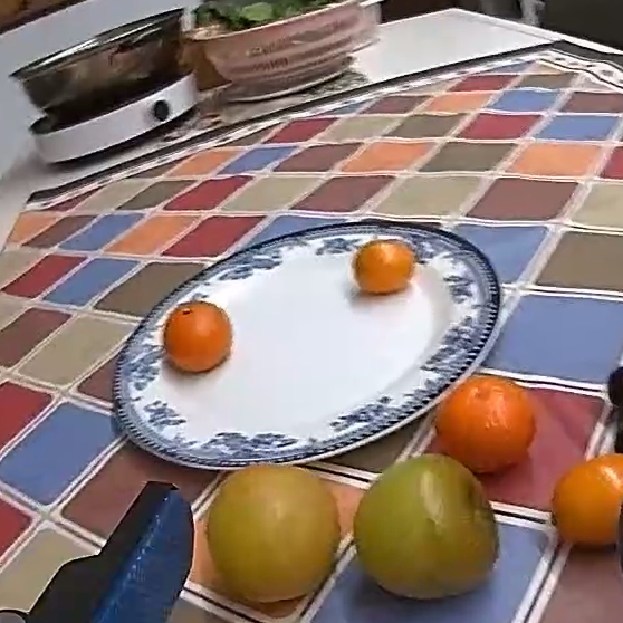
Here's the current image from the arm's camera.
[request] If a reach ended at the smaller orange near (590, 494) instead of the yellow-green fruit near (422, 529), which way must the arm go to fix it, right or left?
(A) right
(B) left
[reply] (B)
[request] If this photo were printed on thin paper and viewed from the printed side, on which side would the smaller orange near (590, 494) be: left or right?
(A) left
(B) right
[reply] (B)
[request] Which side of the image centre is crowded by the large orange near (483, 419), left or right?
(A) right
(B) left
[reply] (A)
